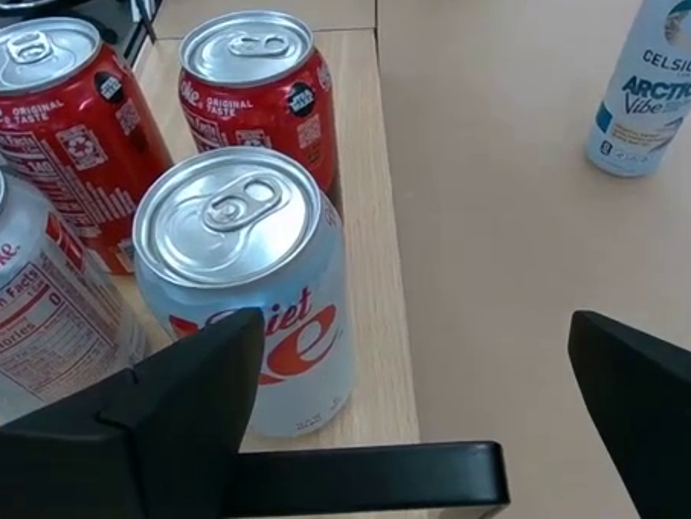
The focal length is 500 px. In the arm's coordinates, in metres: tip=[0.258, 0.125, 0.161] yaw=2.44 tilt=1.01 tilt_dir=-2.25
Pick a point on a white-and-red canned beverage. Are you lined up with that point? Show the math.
White-and-red canned beverage: at (237, 223)
Where the gripper would land if it went straight down: (403, 492)
Offset right in the image: about -0.050 m
Offset up in the image: about 0.039 m
Image right, in the arm's axes = (cos(yaw), sin(yaw)) = (cos(2.44), sin(2.44)) = (-0.764, 0.645)
Image up, in the arm's axes = (-sin(yaw), cos(yaw)) = (-0.645, -0.764)
Move = offset right * image right + offset up * image up = -0.050 * (-0.764, 0.645) + 0.039 * (-0.645, -0.764) = (0.013, -0.062) m
Goal = tip + move = (0.258, 0.125) + (0.013, -0.062) = (0.271, 0.063) m
Length of the move = sqrt(0.013^2 + (-0.062)^2) = 0.063 m
Lined up (within 0.02 m)? 0.063 >= 0.02, so no
